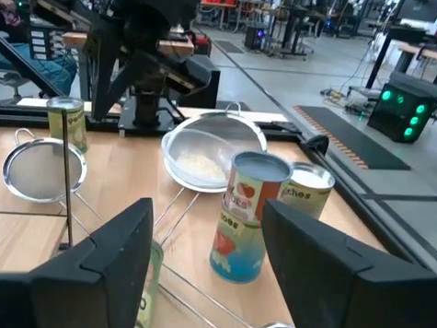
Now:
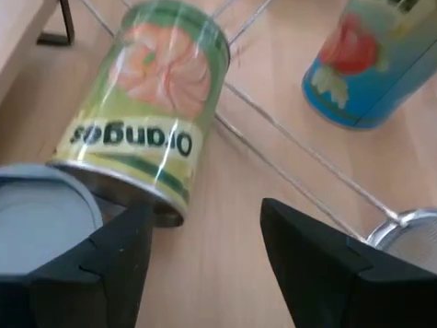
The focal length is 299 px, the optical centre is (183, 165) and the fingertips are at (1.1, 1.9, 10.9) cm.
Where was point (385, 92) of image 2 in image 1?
[245, 262]
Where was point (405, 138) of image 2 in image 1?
[268, 286]
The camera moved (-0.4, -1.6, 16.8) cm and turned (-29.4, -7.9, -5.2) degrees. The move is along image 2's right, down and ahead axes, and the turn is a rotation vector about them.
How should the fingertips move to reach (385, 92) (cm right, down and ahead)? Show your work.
Same point in image 1: (245, 262)
Lens distortion: small
Corrected for the turn = (245, 262) rotated by (29.4, 7.9, 5.2) degrees = (285, 112)
Parallax in x = 285 - 385 = -100 px
Pixels from centre = 285 - 183 = 102 px
Depth = (focal length · move right - pixels from centre · move ahead) / parallax = (299 · (-0.4) - 102 · 16.8) / (-100) = (-119.6 - 1713.6) / (-100) = -1833.2 / (-100) = 18.3 cm
Right of the camera = (x - centre x) · depth / focal length = (385 - 183) · 18.3 / 299 = 12.4 cm
Down from the camera = (y - centre y) · depth / focal length = (92 - 165) · 18.3 / 299 = -4.5 cm
From the fingertips = (right, down, depth) - fingertips = (12.4, -4.5, 18.3) - (1.1, 1.9, 10.9) = (11.3, -6.4, 7.4) cm
Is that point where the fingertips would close? no
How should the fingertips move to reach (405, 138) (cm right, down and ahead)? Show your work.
Same point in image 1: (268, 286)
Lens distortion: small
Corrected for the turn = (268, 286) rotated by (29.4, 7.9, 5.2) degrees = (303, 137)
Parallax in x = 303 - 405 = -102 px
Pixels from centre = 303 - 183 = 120 px
Depth = (focal length · move right - pixels from centre · move ahead) / parallax = (299 · (-0.4) - 120 · 16.8) / (-102) = (-119.6 - 2016) / (-102) = -2135.6 / (-102) = 20.9 cm
Right of the camera ≈ 15.7 cm
Down from the camera ≈ -1.9 cm
From the fingertips = (right, down, depth) - fingertips = (15.7, -1.9, 20.9) - (1.1, 1.9, 10.9) = (14.6, -3.8, 10.0) cm
Is that point where the fingertips would close? no
